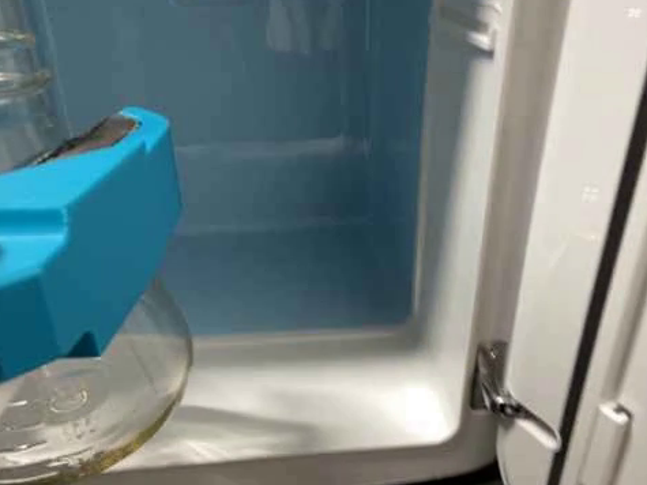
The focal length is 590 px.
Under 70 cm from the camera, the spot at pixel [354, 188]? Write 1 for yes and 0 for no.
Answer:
1
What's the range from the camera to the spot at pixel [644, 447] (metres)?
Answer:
0.181 m
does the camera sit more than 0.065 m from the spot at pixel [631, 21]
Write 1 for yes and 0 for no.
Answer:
1
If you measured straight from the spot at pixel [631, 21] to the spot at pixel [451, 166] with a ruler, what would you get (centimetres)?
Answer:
9.4 cm
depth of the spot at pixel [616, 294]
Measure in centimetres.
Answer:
17.1 cm
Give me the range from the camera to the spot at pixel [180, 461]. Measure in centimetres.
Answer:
24.3 cm
